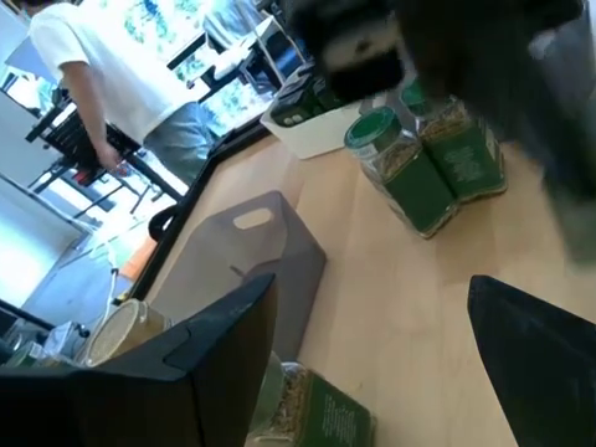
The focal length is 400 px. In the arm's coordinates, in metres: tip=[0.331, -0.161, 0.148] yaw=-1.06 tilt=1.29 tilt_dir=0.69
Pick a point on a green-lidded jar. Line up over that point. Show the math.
Green-lidded jar: at (397, 167)
Where the gripper would land: below the image
Gap right in the image ≈ -0.003 m
Gap up in the image ≈ 0.185 m
Image right, in the arm's axes = (cos(yaw), sin(yaw)) = (cos(-1.06), sin(-1.06)) = (0.489, -0.872)
Image up, in the arm's axes = (-sin(yaw), cos(yaw)) = (0.872, 0.489)
Move = gap right × image right + gap up × image up = -0.003 × (0.489, -0.872) + 0.185 × (0.872, 0.489) = (0.160, 0.093) m
Goal = tip + move = (0.331, -0.161) + (0.160, 0.093) = (0.491, -0.068) m
Distance to move = √(0.160² + 0.093²) = 0.185 m
Lined up already (within 0.02 m)? 0.185 ≥ 0.02, so no
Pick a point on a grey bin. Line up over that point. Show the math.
Grey bin: at (252, 241)
Where the gripper would land: below the image
Gap right in the image ≈ -0.189 m
Gap up in the image ≈ 0.258 m
Image right, in the arm's axes = (cos(yaw), sin(yaw)) = (cos(-1.06), sin(-1.06)) = (0.489, -0.872)
Image up, in the arm's axes = (-sin(yaw), cos(yaw)) = (0.872, 0.489)
Move = gap right × image right + gap up × image up = -0.189 × (0.489, -0.872) + 0.258 × (0.872, 0.489) = (0.133, 0.291) m
Goal = tip + move = (0.331, -0.161) + (0.133, 0.291) = (0.464, 0.130) m
Distance to move = √(0.133² + 0.291²) = 0.320 m
Lined up already (within 0.02 m)? 0.320 ≥ 0.02, so no
